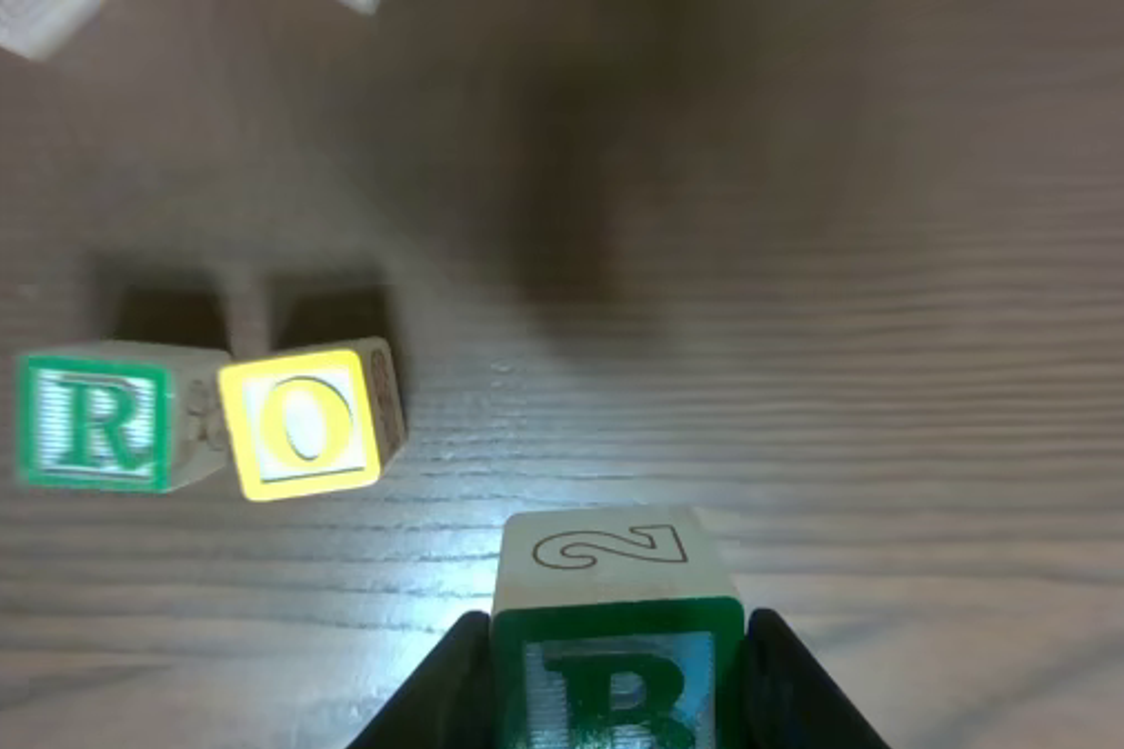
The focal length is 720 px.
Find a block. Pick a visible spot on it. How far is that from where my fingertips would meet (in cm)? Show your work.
Where the fingertips would meet: pixel (596, 656), depth: about 9.5 cm
Block: pixel (620, 618), depth: about 7.8 cm
Forward = object depth - fingertip depth = 7.8 - 9.5 = -1.7 cm
Right of the fingertips: about 0.3 cm
Down from the fingertips: about -1.0 cm
Distance = sqrt(forward^2 + right^2 + down^2) = sqrt((-1.7)^2 + 0.3^2 + (-1.0)^2) = 2.0 cm
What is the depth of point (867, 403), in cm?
19.2
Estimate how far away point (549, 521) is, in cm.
10.6
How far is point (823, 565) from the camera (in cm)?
19.9
